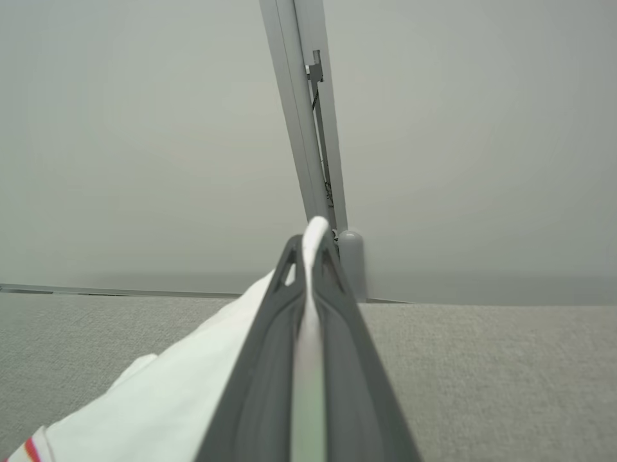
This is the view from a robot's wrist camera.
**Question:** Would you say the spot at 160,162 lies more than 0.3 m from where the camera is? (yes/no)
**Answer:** yes

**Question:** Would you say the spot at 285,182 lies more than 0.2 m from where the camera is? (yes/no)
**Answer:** yes

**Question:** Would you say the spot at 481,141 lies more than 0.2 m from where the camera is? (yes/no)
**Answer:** yes

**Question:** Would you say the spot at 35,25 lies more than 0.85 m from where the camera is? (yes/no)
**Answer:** no

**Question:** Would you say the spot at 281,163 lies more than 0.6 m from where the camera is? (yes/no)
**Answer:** no

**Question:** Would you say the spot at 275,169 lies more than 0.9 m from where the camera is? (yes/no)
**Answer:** no

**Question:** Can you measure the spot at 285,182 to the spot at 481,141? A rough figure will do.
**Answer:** approximately 0.26 m

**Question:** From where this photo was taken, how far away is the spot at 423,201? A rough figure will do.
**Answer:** approximately 0.43 m

